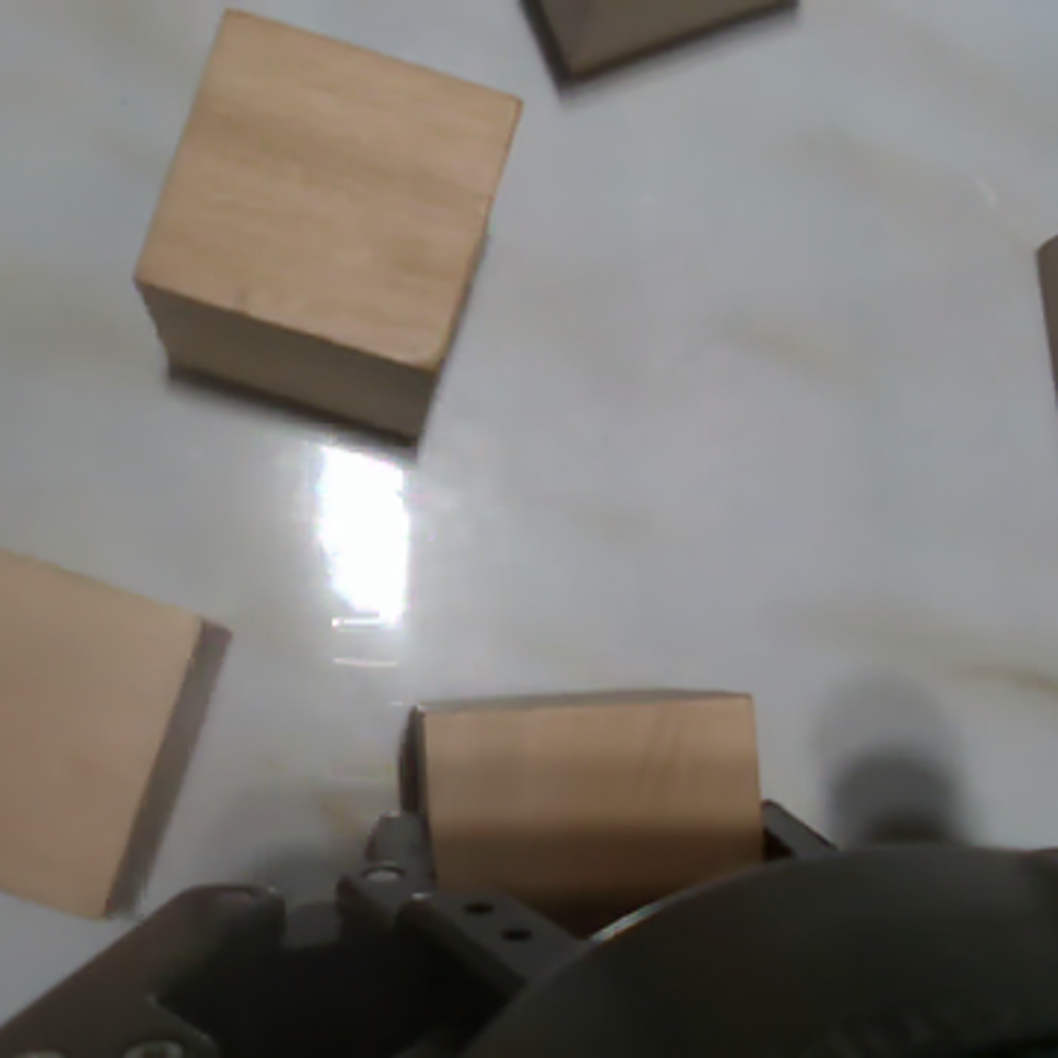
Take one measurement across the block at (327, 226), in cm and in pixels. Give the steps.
Physical span: about 5.0 cm
Edge pixels: (169, 176), (471, 273)
Span in pixels = sqrt((471 - 169)^2 + (273 - 176)^2) = 317 px
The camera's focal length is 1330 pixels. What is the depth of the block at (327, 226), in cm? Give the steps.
Depth = focal length * physical span / span in pixels = 1330 * 5.0 / 317 = 21.0 cm
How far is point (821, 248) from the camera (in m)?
0.26
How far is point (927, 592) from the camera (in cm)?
25.1
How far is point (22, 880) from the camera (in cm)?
19.8
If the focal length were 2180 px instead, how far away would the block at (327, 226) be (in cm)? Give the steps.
Depth = focal length * physical span / span in pixels = 2180 * 5.0 / 317 = 34.4 cm
